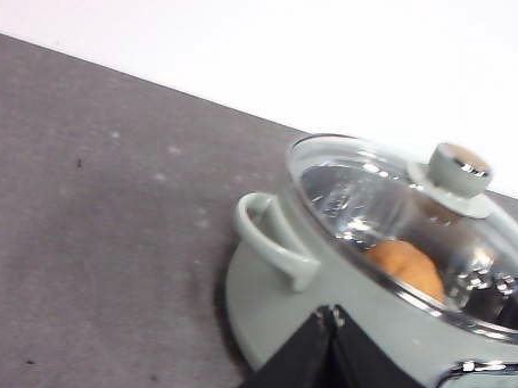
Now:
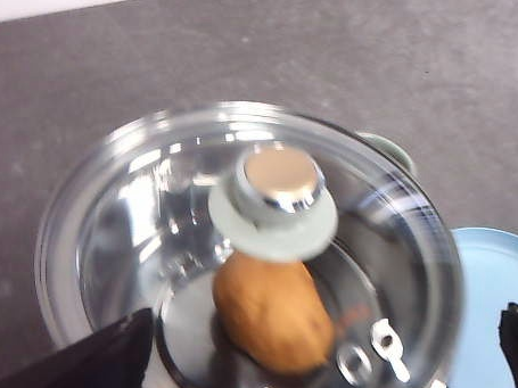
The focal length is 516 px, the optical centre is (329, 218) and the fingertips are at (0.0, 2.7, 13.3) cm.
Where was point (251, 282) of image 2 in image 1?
[397, 254]
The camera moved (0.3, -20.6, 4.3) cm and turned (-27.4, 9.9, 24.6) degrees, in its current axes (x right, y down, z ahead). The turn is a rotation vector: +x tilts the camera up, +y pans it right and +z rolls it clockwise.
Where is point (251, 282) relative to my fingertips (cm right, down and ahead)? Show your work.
In image 1: (397, 254)
Lens distortion: small
Corrected for the turn = (397, 254) rotated by (27.4, -9.9, -24.6) degrees = (264, -13)
Disparity in y = -13 - 282 = -295 px
Pixels from centre = -13 - 218 = -231 px
Depth = (focal length · move down - pixels from centre · move ahead) / disparity = (516 · (-20.6) - (-231) · 4.3) / (-295) = (-10629.6 - (-993.3)) / (-295) = -9636.3 / (-295) = 32.7 cm
Right of the camera = (x - centre x) · depth / focal length = (251 - 329) · 32.7 / 516 = -4.9 cm
Down from the camera = (y - centre y) · depth / focal length = (282 - 218) · 32.7 / 516 = 4.1 cm
From the fingertips = (right, down, depth) - fingertips = (-4.9, 4.1, 32.7) - (0.0, 2.7, 13.3) = (-4.9, 1.4, 19.4) cm
Is that point where the fingertips would close? no
